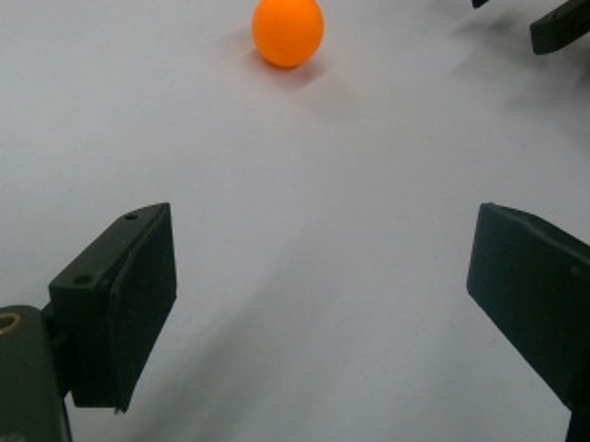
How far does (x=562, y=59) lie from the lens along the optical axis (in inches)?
12.55

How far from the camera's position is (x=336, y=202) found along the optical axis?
0.624 ft

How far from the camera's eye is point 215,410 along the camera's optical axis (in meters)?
0.130

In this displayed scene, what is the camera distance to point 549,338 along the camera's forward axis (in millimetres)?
78

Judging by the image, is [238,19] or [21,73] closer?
[21,73]

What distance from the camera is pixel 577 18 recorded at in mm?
237

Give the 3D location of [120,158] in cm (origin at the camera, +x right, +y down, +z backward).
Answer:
(-7.7, -2.8, -17.9)

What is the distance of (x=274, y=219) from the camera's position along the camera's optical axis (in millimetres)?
177

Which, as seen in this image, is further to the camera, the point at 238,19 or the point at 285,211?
the point at 238,19

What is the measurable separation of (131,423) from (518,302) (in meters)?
0.112

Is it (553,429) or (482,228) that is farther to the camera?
(553,429)

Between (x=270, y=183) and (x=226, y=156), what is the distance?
25 mm

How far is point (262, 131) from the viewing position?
0.677 ft

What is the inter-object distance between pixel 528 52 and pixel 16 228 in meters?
0.351

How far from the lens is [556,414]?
0.501 ft

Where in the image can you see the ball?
(287, 29)

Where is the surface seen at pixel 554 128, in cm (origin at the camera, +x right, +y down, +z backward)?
(16.3, -5.9, -26.3)

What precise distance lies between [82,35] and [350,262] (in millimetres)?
191
